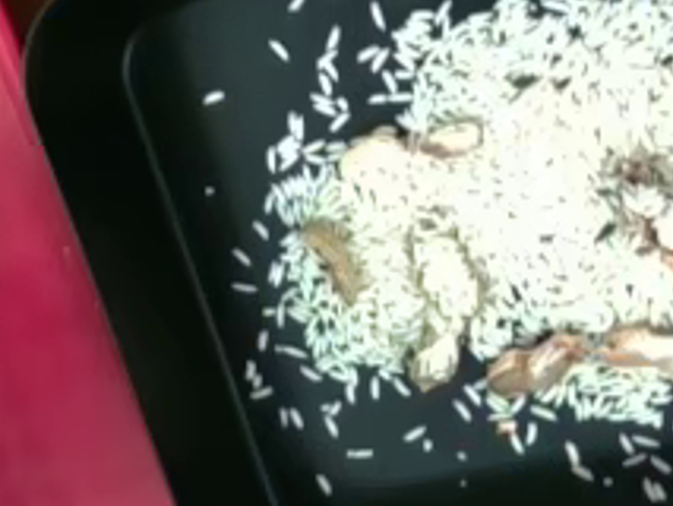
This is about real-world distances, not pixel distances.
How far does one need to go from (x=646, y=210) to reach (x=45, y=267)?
0.168 metres

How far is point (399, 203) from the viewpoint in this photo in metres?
0.271

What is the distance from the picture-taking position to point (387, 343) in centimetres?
28.3

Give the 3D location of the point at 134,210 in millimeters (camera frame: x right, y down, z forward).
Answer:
(-56, -12, 279)

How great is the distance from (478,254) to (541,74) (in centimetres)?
4.7

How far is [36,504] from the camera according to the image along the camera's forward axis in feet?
1.053

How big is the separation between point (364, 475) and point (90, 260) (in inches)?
3.96

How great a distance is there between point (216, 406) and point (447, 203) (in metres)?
0.088

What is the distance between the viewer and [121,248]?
27.4 cm

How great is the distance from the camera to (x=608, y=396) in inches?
10.82

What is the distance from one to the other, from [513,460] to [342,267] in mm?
71

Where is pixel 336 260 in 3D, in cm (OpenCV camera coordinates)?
(-0.1, 0.2, 27.4)

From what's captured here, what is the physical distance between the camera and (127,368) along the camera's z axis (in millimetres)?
270

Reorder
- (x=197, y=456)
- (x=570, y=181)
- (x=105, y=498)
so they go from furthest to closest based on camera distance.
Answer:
(x=105, y=498) > (x=197, y=456) > (x=570, y=181)

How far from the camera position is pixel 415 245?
0.270 m

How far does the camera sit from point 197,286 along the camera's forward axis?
0.292 metres

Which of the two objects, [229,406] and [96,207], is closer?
[96,207]

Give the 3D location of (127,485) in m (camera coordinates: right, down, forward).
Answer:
(-0.065, 0.073, 0.312)

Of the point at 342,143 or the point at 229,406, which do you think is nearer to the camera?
the point at 342,143

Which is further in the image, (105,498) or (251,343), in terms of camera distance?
(105,498)

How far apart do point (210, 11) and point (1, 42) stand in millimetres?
57

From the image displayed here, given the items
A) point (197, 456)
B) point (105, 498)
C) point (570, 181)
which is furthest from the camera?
point (105, 498)

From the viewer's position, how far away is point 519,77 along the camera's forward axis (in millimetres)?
259
